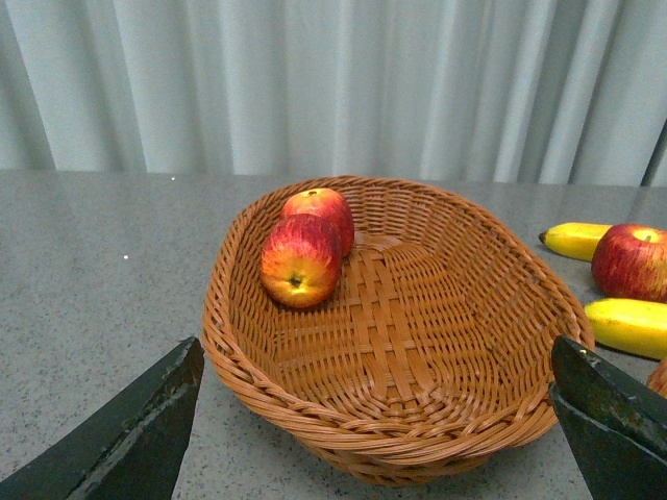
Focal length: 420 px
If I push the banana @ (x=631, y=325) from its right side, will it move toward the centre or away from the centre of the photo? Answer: toward the centre
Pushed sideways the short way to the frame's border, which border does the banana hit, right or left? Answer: right
